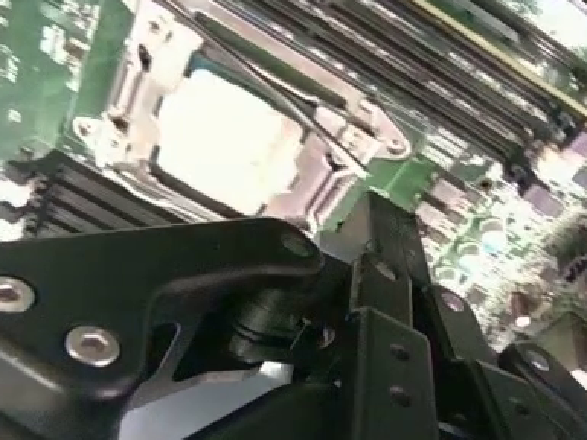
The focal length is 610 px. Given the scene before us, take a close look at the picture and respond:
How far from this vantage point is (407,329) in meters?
0.096

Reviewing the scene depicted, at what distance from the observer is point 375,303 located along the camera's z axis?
0.105 meters

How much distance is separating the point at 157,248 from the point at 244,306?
0.066ft

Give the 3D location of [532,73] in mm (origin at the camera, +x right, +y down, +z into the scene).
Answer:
(68, -41, 169)

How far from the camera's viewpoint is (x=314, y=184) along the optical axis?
0.682ft

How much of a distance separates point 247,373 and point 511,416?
0.046 metres

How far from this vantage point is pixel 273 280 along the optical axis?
0.103 m

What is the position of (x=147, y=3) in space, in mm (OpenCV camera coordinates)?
(-43, -64, 187)

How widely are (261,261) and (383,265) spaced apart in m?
0.031

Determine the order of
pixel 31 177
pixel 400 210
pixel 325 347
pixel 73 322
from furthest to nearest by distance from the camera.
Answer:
pixel 31 177, pixel 400 210, pixel 325 347, pixel 73 322

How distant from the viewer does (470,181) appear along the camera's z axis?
0.199m

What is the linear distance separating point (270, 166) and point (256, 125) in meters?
0.015

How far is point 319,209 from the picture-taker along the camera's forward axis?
214mm

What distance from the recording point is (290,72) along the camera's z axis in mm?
190

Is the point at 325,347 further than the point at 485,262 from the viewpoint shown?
No

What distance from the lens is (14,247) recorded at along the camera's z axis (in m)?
0.081

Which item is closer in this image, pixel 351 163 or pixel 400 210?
pixel 400 210

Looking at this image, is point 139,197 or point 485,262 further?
point 139,197

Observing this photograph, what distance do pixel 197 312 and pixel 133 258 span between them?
0.045ft

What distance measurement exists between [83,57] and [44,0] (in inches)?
0.76

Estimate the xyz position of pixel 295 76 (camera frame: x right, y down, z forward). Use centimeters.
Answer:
(0.1, -4.4, 19.1)

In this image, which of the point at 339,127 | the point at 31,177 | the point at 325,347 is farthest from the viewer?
the point at 31,177

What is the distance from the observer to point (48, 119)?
0.226 meters
